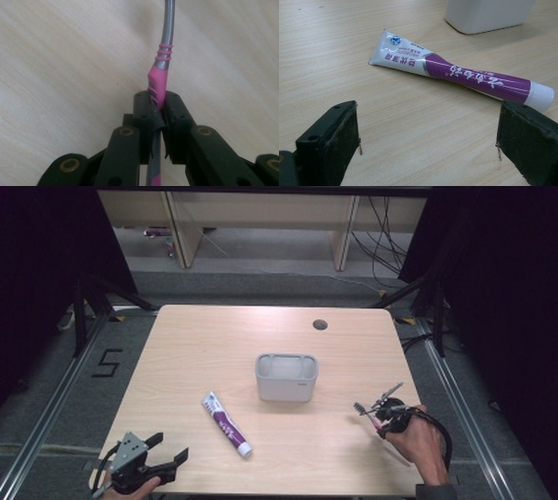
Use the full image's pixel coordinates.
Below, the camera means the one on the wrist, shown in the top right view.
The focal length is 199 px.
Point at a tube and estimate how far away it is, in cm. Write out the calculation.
Location: (461, 75)
Opposite edges: (377, 47), (553, 95)
Apparent size = sqrt((553 - 377)^2 + (95 - 47)^2) = 182 px
Real size ≈ 19.0 cm
Depth = focal length * real size / apparent size = 199 * 19.0 / 182 = 20.8 cm
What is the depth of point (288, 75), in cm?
21.3
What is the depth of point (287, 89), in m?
0.20
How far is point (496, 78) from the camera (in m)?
0.20
